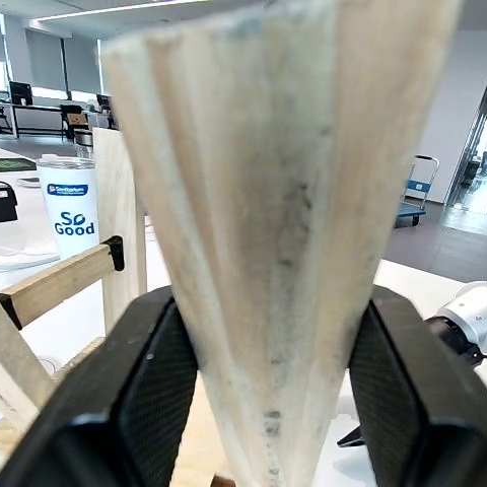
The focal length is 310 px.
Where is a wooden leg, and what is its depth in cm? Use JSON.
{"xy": [121, 210], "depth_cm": 25.7}
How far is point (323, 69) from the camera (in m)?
0.044
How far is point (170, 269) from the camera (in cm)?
6.9
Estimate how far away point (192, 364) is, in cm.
8.3
